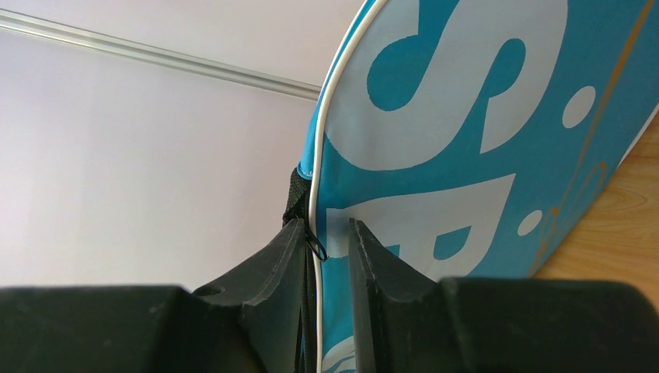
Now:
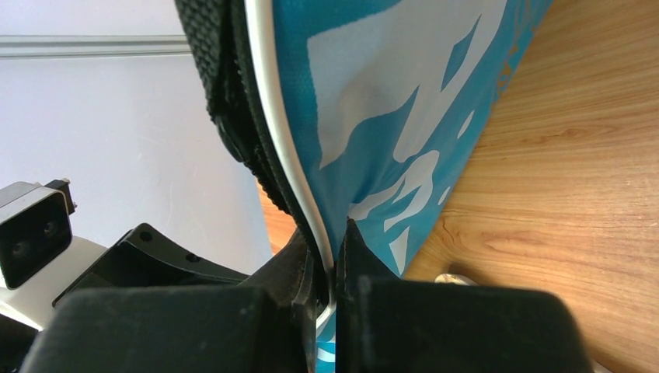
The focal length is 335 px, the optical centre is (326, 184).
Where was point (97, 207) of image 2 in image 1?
[190, 198]
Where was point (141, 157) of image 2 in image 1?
[238, 170]
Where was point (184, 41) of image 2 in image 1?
[306, 89]
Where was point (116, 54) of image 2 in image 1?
[251, 84]
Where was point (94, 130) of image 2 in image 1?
[212, 138]
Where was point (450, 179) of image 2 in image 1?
hidden
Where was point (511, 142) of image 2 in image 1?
hidden
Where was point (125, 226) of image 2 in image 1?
[204, 221]
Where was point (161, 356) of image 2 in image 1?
on the gripper
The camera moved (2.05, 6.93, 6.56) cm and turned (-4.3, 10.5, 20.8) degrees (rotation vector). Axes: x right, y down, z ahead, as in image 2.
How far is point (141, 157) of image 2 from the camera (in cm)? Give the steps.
Same point in image 1: (238, 170)
Lens distortion: small
Corrected for the turn = (238, 170) rotated by (4.3, -10.5, -20.8) degrees = (165, 190)
Disparity in y = 190 − 157 = 33 px
Pixels from centre = 190 − 184 = 6 px
Depth = (focal length × move down − pixels from centre × move ahead) ÷ disparity = (335 × 6.93 − 6 × 6.56) ÷ 33 = (2321.55 − 39.36) ÷ 33 = 2282.19 ÷ 33 = 69.2 cm
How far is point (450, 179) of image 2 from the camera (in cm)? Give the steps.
Same point in image 1: hidden, so can't triangulate
Depth by eye ≈ 26.6 cm
